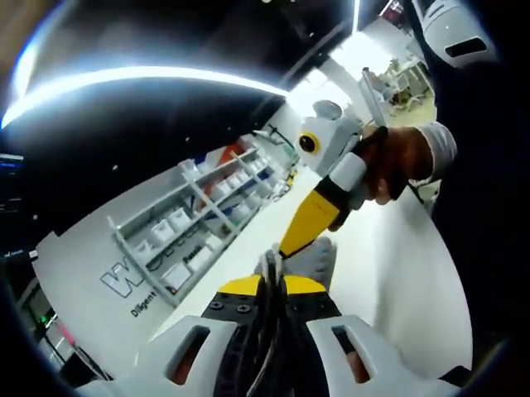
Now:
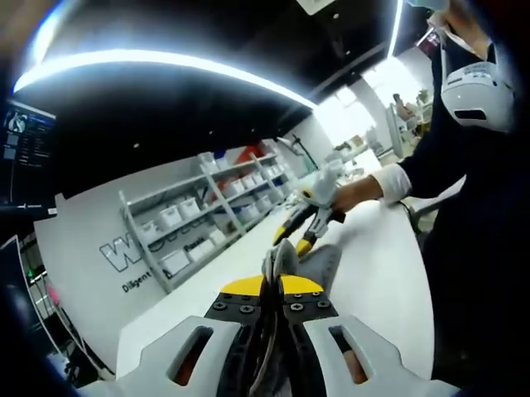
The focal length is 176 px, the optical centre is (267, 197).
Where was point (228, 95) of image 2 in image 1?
[198, 98]
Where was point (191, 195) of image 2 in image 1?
[179, 206]
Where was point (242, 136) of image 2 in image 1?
[219, 136]
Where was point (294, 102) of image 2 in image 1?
[265, 93]
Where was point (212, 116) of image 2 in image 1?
[185, 122]
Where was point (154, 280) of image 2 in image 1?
[160, 299]
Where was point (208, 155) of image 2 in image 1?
[188, 163]
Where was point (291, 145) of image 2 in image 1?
[269, 135]
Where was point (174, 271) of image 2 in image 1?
[177, 286]
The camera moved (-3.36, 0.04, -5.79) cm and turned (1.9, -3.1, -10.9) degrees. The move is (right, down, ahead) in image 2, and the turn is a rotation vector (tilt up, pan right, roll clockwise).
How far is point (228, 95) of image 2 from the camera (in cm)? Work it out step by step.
Same point in image 1: (198, 98)
Lens distortion: too large to triangulate
Estimated depth ≈ 273.5 cm
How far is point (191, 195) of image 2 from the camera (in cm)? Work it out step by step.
Same point in image 1: (179, 206)
Lens distortion: too large to triangulate
Estimated depth ≈ 310.9 cm
